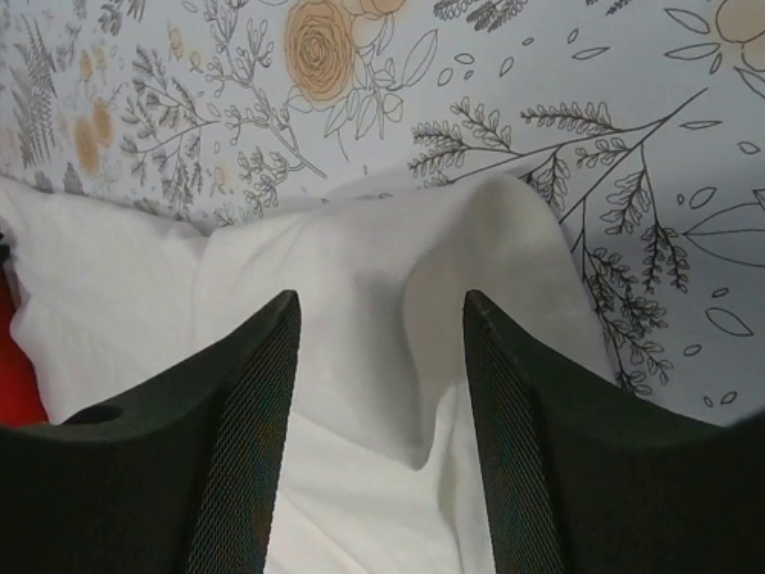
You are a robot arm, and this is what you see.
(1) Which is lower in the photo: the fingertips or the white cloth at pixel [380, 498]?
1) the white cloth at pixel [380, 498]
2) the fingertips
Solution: 1
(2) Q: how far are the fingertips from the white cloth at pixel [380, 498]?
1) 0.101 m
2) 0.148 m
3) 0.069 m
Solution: 1
